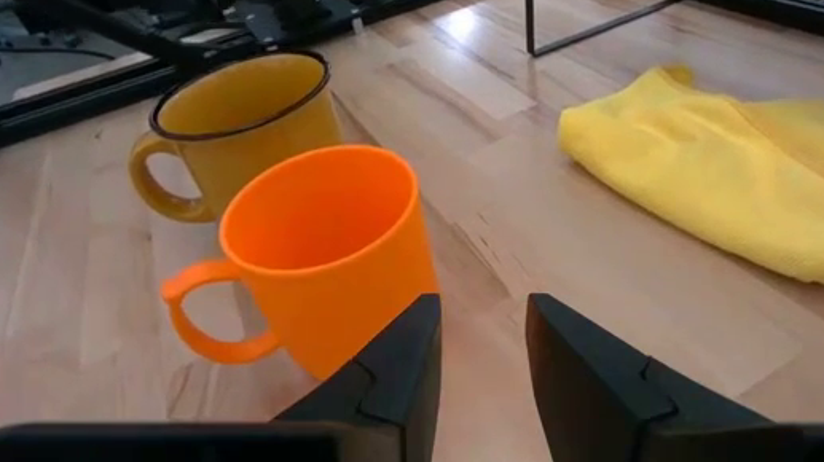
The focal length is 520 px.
How far apart are the fingertips and the crumpled yellow cloth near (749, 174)? 23.9 cm
How far must the arm move sideways so the gripper is aligned with the orange mug? Left 7.0 cm
What distance separates the orange mug from the camera? 27.0 cm
